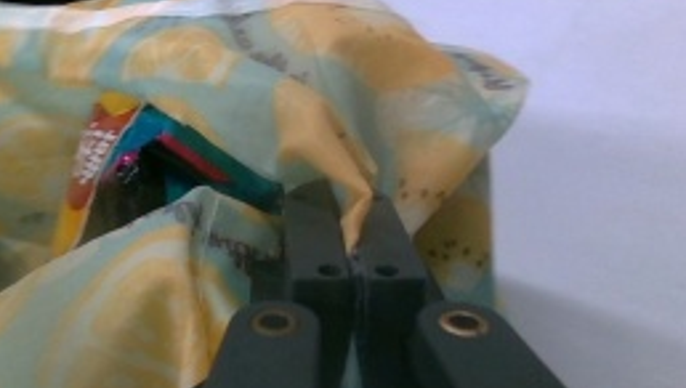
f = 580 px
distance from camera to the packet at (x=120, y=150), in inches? ~6.2 in
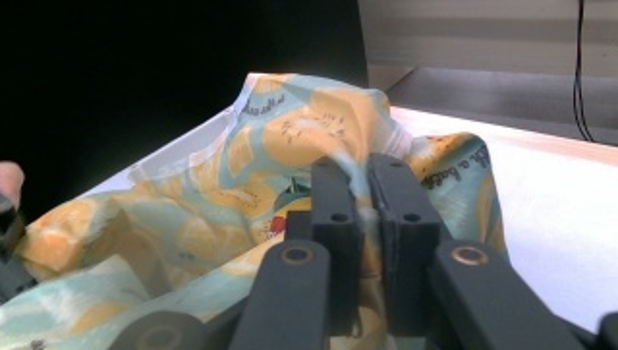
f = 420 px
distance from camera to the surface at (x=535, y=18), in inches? ~51.0 in
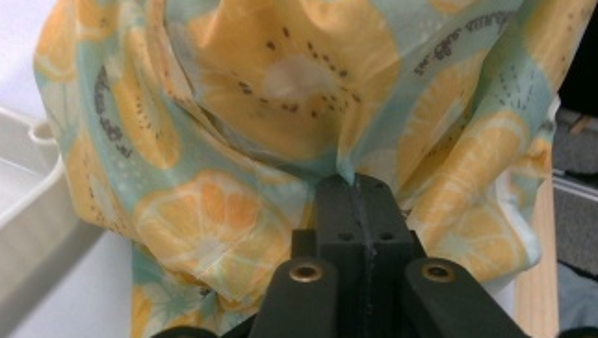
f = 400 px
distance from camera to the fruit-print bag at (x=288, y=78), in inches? ~3.7 in
